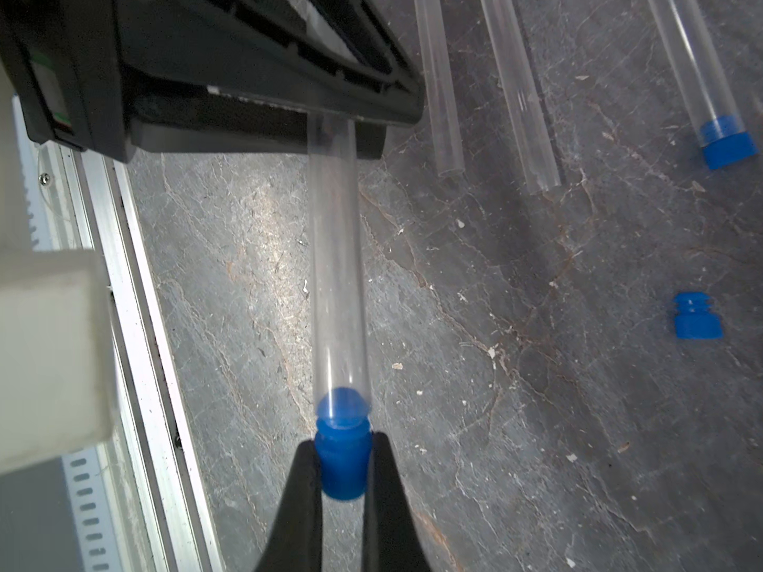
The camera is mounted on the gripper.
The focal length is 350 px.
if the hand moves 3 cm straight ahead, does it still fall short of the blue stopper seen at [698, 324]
yep
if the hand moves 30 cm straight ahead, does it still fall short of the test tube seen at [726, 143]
nope
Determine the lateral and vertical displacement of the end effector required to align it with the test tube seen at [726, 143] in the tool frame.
18.2 cm to the right, then 6.3 cm up
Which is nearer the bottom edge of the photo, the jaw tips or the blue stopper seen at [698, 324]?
the jaw tips
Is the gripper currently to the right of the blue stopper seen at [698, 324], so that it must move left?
nope
